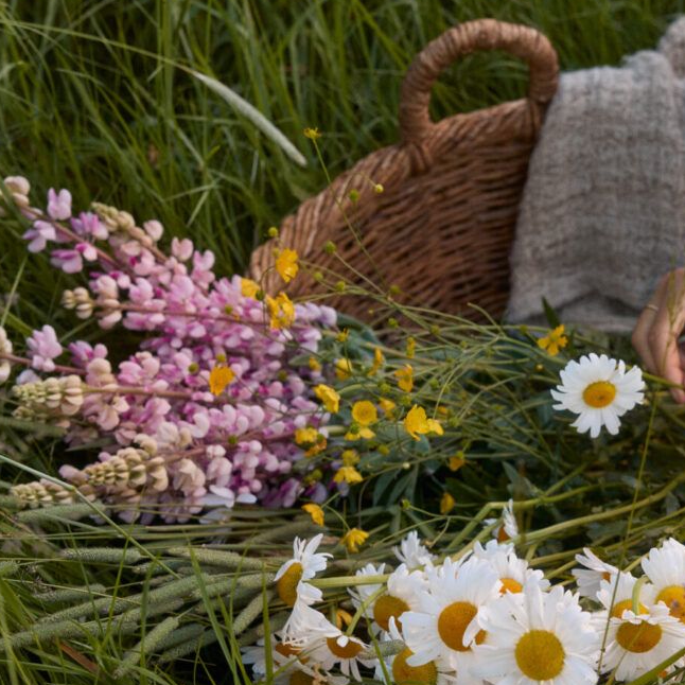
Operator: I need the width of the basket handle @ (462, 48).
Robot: About 11.7 centimetres.
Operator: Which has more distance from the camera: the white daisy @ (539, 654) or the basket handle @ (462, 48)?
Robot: the basket handle
